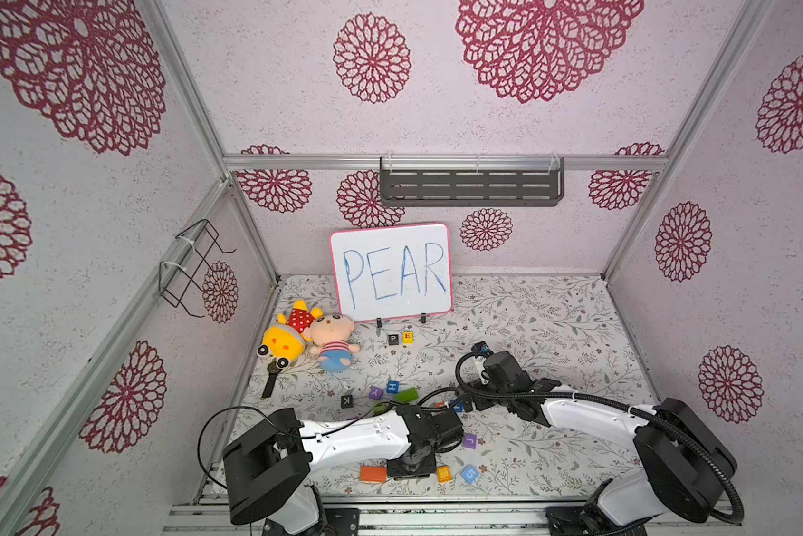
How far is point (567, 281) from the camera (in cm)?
123.1
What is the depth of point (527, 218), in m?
1.12
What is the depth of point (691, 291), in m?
0.91
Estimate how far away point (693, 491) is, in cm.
42.8
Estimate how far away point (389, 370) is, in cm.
100.4
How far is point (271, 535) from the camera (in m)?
0.74
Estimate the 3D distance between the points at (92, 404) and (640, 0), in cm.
123.8
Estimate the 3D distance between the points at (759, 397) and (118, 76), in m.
1.38
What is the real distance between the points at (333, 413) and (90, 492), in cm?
46.2
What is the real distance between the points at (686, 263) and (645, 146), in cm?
32.6
